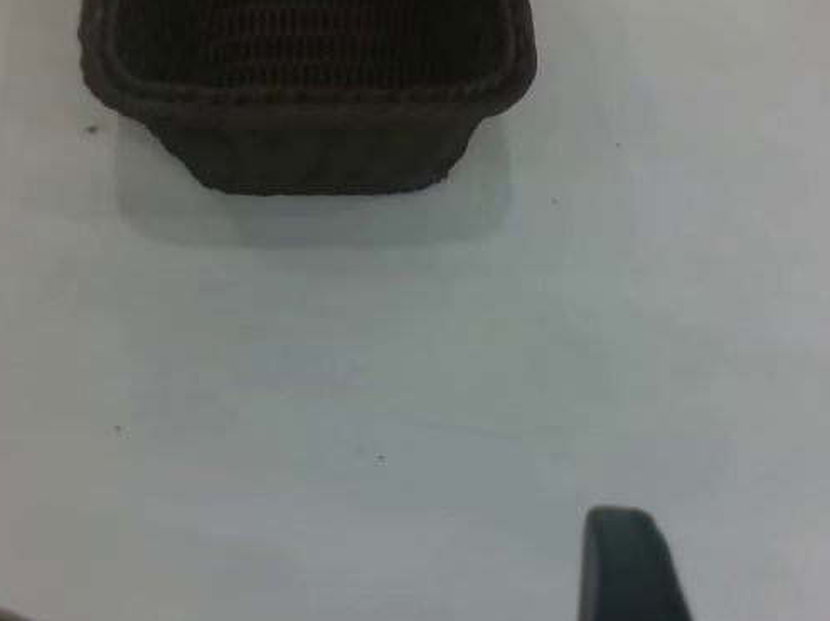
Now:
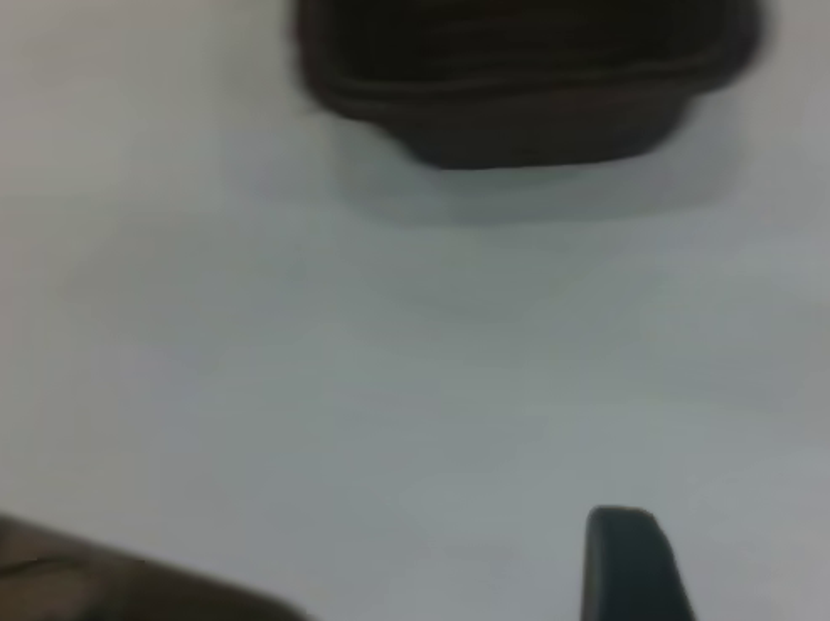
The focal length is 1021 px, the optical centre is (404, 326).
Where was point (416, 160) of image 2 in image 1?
[202, 182]
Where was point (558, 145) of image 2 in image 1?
[342, 169]
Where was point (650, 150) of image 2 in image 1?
[428, 187]
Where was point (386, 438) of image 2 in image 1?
[159, 447]
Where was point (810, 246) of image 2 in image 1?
[568, 278]
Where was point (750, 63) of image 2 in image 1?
[518, 92]
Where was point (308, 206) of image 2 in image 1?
[87, 218]
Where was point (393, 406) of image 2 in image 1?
[168, 416]
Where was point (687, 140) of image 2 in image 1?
[461, 180]
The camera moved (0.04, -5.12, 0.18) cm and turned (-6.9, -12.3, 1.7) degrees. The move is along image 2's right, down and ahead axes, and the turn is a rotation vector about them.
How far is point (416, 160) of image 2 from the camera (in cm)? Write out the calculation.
In image 1: (202, 182)
Lens distortion: small
Without the rotation = (202, 182) rotated by (6.9, 12.3, -1.7) degrees = (416, 60)
Shift in y = 60 - 160 = -100 px
Pixels from centre = 60 - 326 = -266 px
Depth = (focal length × move down - pixels from centre × move ahead) / shift = (1021 × (-5.12) - (-266) × 0.18) / (-100) = (-5227.52 - (-47.88)) / (-100) = -5179.64 / (-100) = 51.8 cm
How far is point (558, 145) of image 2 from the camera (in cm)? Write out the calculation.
In image 1: (342, 169)
Lens distortion: small
Without the rotation = (342, 169) rotated by (6.9, 12.3, -1.7) degrees = (557, 36)
Shift in y = 36 - 145 = -109 px
Pixels from centre = 36 - 326 = -290 px
Depth = (focal length × move down - pixels from centre × move ahead) / shift = (1021 × (-5.12) - (-290) × 0.18) / (-109) = (-5227.52 - (-52.2)) / (-109) = -5175.32 / (-109) = 47.5 cm
